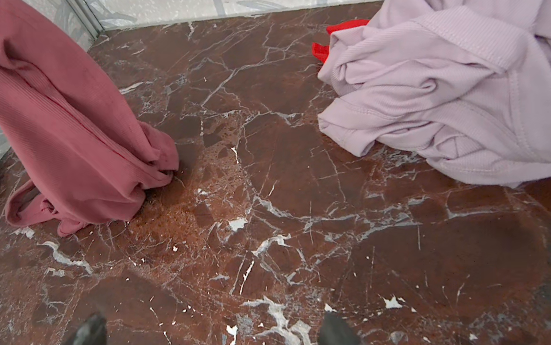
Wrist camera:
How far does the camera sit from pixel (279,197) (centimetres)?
37.2 centimetres.
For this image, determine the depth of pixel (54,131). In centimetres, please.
25.9 centimetres.
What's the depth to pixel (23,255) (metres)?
0.413 metres.
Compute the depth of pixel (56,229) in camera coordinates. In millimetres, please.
422 millimetres.
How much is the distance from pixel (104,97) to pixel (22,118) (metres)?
0.070 metres.
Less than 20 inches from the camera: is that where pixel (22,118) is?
Yes.
